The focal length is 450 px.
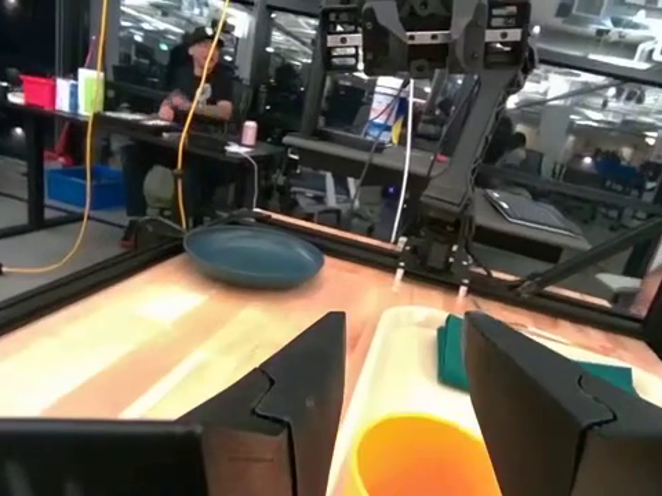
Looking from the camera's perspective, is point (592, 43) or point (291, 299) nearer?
point (291, 299)

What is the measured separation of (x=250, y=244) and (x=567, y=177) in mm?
3312

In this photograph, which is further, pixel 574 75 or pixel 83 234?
pixel 574 75

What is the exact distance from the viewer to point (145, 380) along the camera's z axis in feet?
1.215

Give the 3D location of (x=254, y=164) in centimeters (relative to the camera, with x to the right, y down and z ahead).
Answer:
(-34.6, -37.9, 205.6)

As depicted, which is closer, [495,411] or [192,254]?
[495,411]

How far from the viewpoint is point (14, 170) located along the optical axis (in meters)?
3.573

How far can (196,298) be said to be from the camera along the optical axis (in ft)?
1.729

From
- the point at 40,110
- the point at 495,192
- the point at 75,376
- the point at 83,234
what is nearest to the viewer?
the point at 75,376

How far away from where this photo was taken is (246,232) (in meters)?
0.716

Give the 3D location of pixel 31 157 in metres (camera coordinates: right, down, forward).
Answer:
(-1.706, -0.514, 2.612)

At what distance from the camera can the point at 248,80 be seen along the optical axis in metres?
3.409

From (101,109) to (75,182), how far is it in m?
1.087

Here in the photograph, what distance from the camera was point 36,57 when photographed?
3.465 m

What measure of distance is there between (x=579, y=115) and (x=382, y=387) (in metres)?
3.495

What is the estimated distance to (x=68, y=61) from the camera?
10.948ft

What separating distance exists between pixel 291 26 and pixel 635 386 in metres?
3.425

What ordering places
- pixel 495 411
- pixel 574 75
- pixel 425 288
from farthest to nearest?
pixel 574 75 > pixel 425 288 > pixel 495 411

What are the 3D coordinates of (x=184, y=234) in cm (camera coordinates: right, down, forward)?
(-21.2, -1.9, 65.8)

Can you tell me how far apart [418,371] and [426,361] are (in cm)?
2.7

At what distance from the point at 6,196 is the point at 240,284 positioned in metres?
3.344

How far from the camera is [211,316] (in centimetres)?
49.5

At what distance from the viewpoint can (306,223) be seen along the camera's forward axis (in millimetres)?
901
